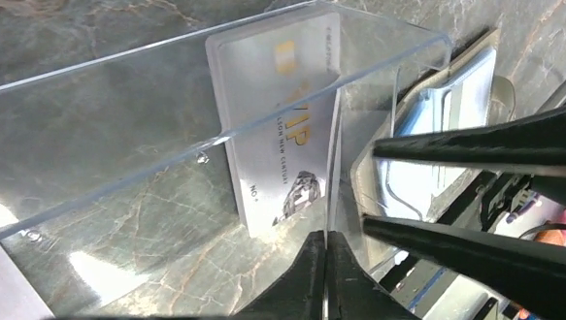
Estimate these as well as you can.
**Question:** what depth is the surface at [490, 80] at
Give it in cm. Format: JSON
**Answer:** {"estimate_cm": 28.2}

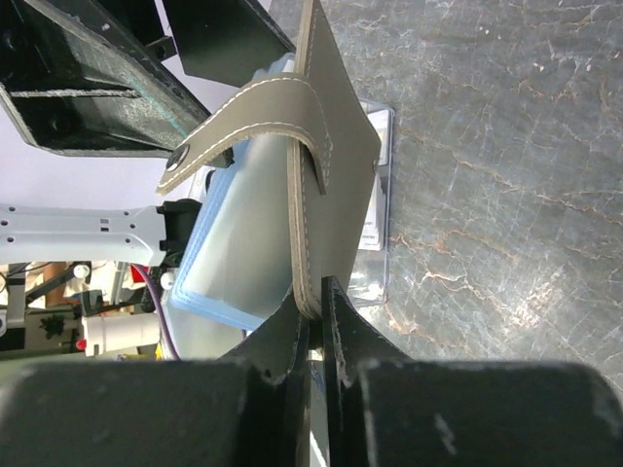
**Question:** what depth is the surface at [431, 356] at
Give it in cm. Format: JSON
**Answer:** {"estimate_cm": 35.9}

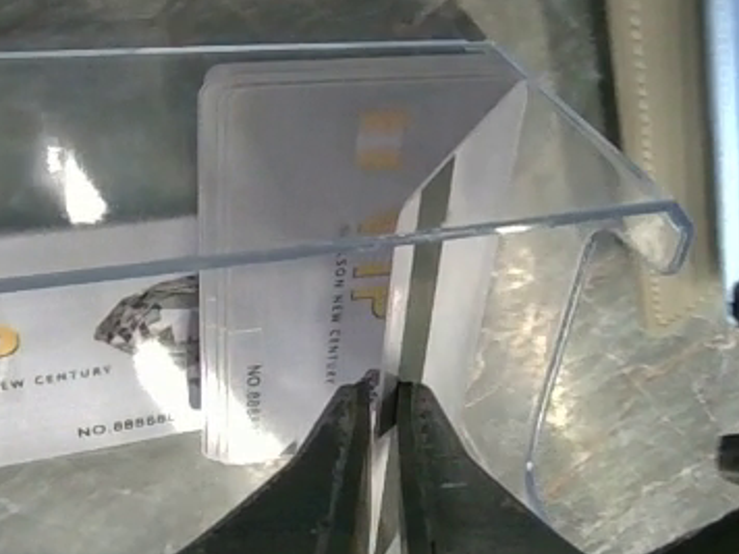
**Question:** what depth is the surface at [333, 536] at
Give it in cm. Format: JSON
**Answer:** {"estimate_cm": 8.5}

